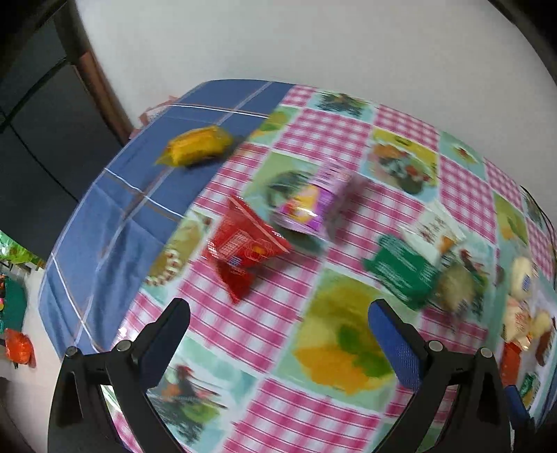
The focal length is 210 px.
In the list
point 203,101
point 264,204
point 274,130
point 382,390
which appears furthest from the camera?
point 203,101

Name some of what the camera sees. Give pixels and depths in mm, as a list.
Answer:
- red packet (244,247): 174 mm
- yellow packet (197,148): 256 mm
- purple packet (313,202): 196 mm
- white packet (433,230): 192 mm
- green packet (400,270): 173 mm

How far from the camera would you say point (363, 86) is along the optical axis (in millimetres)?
316

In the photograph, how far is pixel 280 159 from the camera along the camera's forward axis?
0.274m

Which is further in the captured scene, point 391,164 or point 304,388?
point 391,164

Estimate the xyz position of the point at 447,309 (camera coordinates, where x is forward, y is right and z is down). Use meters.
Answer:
(0.159, 0.173, 0.072)

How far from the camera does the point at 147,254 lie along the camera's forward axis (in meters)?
0.229

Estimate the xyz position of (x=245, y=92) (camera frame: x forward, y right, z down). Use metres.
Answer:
(0.384, -0.070, -0.321)

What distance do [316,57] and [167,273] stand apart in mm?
464

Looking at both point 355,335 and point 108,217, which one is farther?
point 108,217

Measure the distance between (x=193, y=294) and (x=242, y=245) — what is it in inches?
3.32

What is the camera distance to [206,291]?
205mm

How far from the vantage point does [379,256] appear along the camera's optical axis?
0.180 meters

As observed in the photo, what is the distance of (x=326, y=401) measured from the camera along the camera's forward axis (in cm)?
14.9

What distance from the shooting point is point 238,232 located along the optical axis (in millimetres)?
178

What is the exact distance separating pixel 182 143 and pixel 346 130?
9.59 inches

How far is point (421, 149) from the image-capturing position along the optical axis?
264 mm

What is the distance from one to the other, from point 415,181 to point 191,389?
364mm
